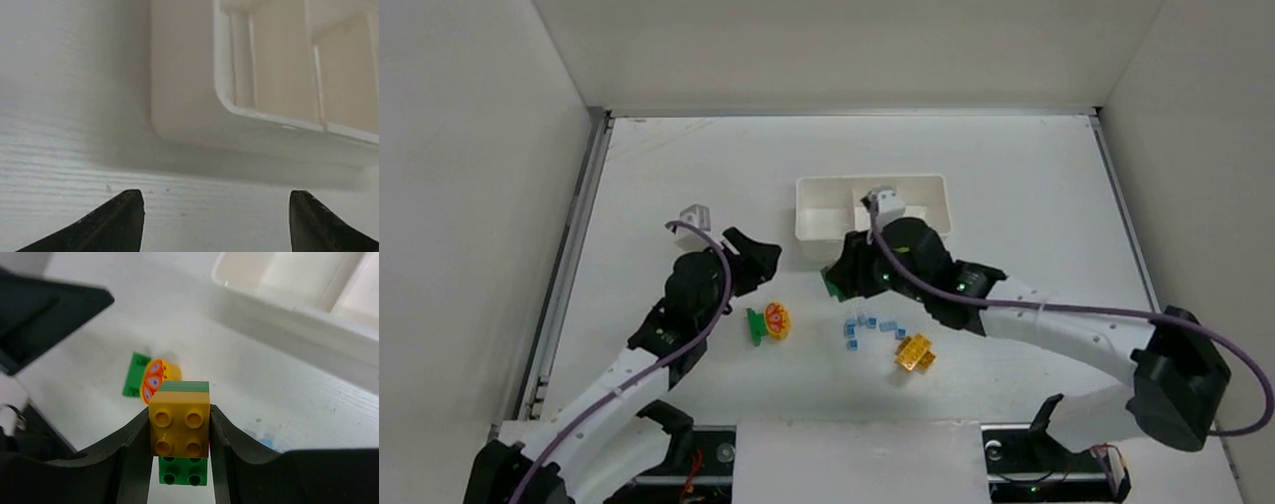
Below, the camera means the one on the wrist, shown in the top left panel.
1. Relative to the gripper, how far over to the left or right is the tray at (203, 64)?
Roughly 1.4 centimeters to the left.
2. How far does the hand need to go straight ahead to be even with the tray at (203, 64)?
11.3 centimeters.
